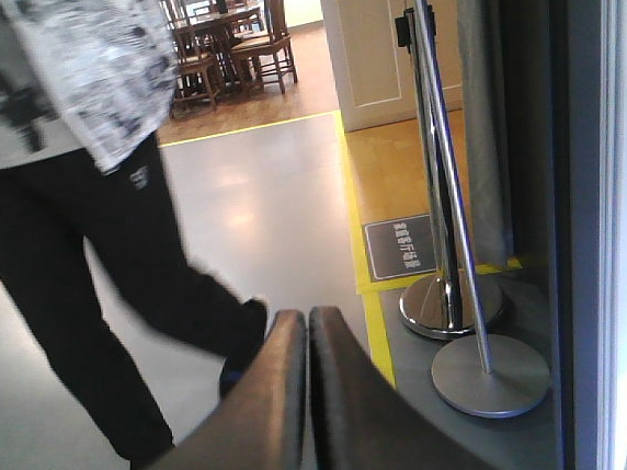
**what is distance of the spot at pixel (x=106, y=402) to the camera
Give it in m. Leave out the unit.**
1.150

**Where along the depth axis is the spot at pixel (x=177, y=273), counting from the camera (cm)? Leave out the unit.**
108.8

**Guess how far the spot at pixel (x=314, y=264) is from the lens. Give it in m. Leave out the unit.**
2.046

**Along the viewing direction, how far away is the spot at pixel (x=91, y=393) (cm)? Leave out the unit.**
112.8

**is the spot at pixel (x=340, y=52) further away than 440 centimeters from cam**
no

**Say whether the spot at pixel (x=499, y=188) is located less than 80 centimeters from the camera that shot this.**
no

